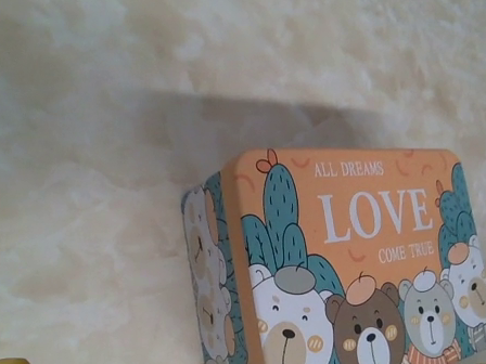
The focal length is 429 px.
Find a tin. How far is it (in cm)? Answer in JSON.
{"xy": [351, 279], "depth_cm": 21.7}
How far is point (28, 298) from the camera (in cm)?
20.9
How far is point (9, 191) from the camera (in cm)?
21.2
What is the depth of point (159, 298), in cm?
24.2
